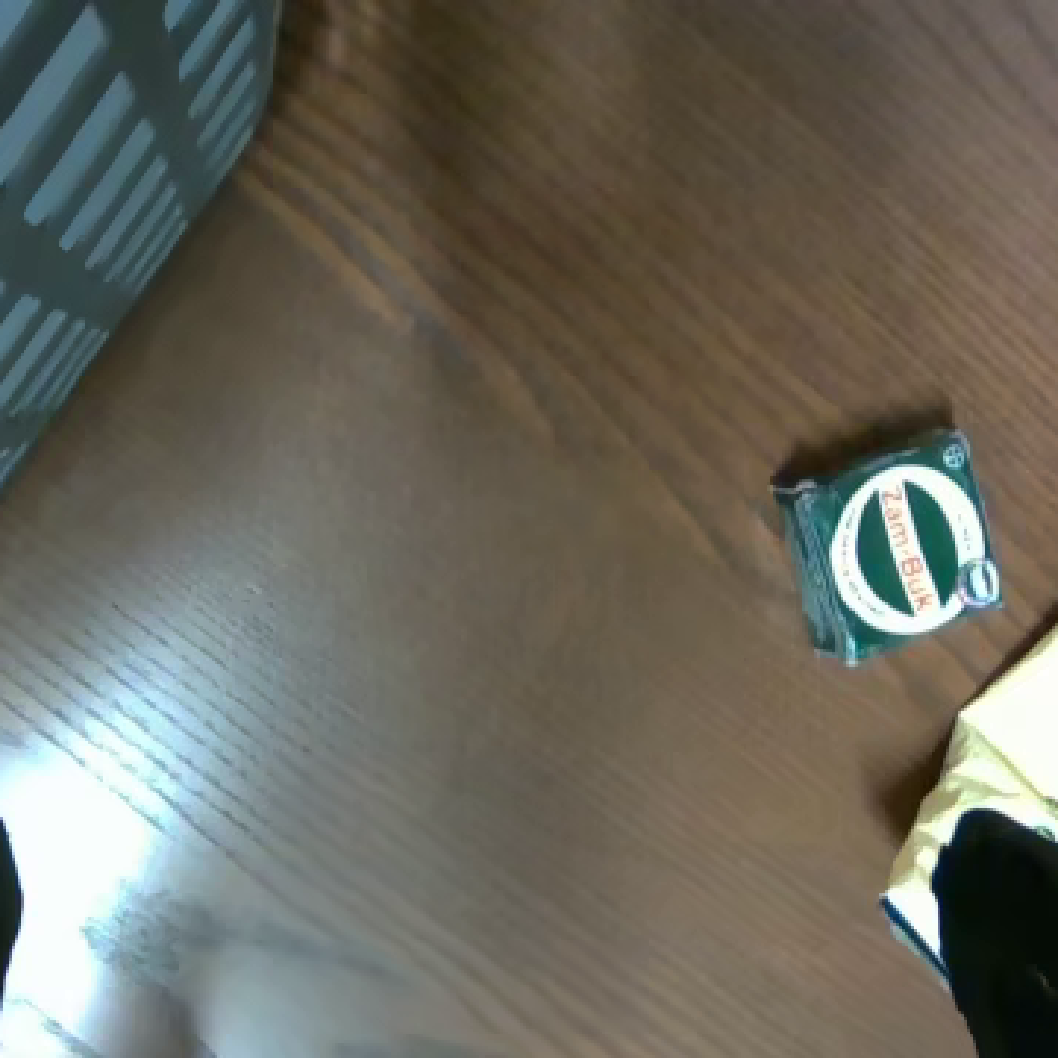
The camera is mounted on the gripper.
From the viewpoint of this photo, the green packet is 12.4 inches away.
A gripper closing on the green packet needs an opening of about 2.5 inches.
